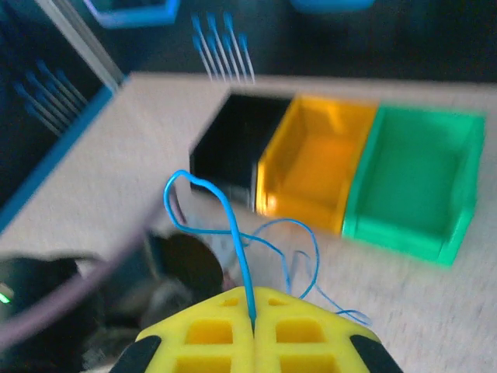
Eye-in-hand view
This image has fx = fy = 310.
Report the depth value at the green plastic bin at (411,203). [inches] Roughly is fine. 16 in.
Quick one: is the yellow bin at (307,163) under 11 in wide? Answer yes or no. Yes.
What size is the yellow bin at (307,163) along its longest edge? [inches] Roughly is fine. 7 in.
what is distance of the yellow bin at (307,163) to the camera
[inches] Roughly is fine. 19 in.
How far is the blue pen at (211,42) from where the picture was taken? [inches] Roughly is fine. 24 in.
